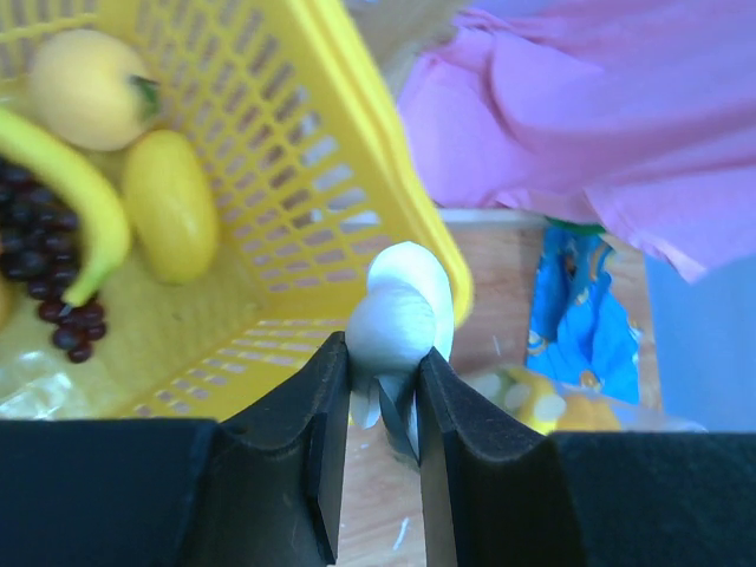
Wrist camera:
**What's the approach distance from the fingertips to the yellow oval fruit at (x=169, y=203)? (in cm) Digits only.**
18.5

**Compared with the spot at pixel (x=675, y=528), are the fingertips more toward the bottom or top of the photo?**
Top

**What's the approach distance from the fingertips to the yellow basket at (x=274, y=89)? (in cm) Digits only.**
18.5

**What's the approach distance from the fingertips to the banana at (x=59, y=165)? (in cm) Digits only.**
19.0

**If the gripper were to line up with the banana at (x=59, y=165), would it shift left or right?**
left

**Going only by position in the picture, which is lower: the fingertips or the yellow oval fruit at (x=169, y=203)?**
The fingertips

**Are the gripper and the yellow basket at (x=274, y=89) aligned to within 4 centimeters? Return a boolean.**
False

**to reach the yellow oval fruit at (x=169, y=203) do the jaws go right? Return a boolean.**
False

